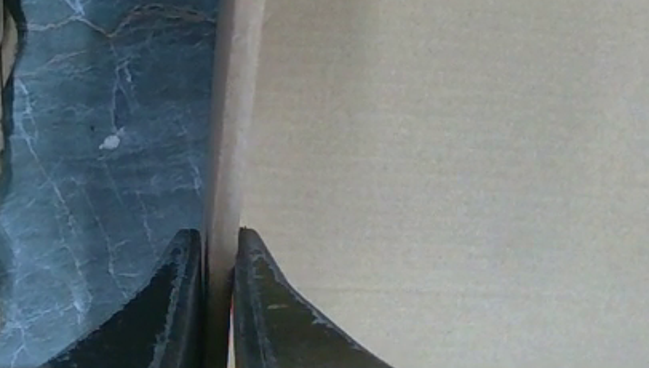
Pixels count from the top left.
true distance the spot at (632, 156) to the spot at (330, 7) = 103mm
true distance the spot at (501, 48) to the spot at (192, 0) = 84mm
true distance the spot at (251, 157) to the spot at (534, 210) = 87mm
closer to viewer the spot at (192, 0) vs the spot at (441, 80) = The spot at (192, 0)
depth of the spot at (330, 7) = 172mm
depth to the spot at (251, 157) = 177mm
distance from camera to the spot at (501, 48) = 190mm
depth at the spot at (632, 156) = 214mm
